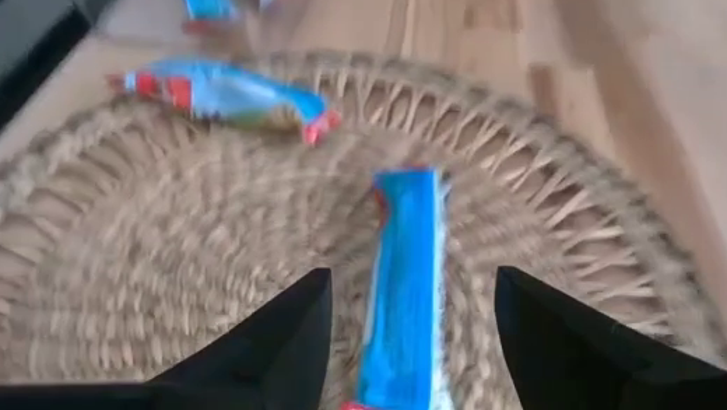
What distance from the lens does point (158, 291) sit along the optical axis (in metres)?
0.206

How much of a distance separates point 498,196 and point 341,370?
0.121m

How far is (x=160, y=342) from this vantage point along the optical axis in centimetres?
19.6

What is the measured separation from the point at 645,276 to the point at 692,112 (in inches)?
5.67

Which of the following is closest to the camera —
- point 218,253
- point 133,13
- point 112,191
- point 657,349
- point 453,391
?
point 657,349

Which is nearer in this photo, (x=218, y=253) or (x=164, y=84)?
(x=218, y=253)

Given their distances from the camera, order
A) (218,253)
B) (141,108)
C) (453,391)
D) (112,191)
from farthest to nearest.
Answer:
(141,108) → (112,191) → (218,253) → (453,391)

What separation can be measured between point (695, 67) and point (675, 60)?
13mm

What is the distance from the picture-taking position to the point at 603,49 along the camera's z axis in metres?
0.328

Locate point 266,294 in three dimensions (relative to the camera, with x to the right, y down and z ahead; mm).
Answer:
(-44, 40, 205)

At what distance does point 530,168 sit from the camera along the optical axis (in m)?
0.252

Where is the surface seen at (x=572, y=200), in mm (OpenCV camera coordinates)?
(111, -2, 239)

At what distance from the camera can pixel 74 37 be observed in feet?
1.071

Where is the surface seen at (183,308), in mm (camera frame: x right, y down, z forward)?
(-80, 46, 201)

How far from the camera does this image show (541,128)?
0.892ft

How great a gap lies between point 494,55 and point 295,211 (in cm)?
19.1

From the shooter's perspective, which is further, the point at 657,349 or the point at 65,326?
the point at 65,326

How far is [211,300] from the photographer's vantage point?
0.204m

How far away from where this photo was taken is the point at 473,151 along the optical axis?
259 millimetres

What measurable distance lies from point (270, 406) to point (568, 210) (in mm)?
212

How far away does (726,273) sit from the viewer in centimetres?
21.7

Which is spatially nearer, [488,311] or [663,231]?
[488,311]

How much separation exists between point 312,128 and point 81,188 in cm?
12.8
